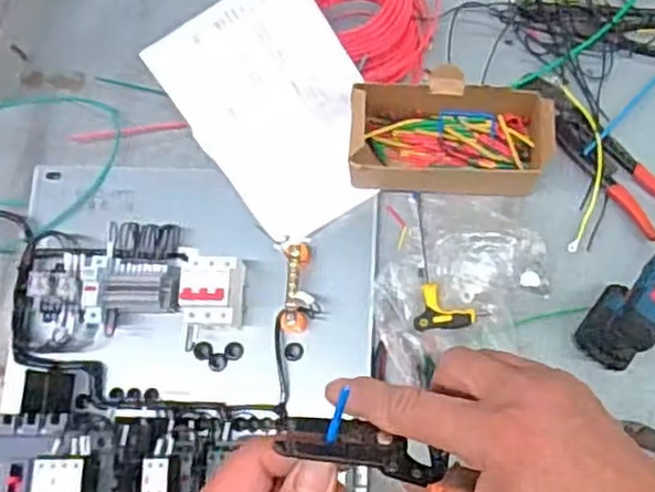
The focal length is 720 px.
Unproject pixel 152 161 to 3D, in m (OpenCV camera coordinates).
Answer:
(-0.209, -0.102, 0.966)

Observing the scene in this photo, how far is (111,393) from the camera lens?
897mm

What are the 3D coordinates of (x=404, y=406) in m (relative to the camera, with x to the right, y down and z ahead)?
(0.035, 0.073, 0.324)

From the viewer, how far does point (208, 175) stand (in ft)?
3.093

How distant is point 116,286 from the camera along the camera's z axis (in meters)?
0.880

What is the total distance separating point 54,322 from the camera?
900 millimetres

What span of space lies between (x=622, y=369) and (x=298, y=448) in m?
0.587

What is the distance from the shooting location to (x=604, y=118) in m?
0.875

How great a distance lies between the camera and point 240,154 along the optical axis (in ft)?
3.111

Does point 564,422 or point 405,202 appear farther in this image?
point 405,202

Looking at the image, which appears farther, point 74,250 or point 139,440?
point 74,250

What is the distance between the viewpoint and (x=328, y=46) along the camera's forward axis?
915 mm

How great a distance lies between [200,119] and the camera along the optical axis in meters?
0.935

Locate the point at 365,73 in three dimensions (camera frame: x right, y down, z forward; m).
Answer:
(0.052, -0.219, 0.943)

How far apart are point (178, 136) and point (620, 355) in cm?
60.6

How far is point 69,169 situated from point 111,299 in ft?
0.637

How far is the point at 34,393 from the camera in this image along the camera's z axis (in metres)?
0.850

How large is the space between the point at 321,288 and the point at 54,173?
1.175 ft

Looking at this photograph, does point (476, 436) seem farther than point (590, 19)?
No

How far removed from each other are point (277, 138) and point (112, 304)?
0.277m

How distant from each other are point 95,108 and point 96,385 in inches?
13.68

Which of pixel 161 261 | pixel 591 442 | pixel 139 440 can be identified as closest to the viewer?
pixel 591 442

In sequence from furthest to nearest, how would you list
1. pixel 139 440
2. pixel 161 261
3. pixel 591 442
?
pixel 161 261 > pixel 139 440 > pixel 591 442
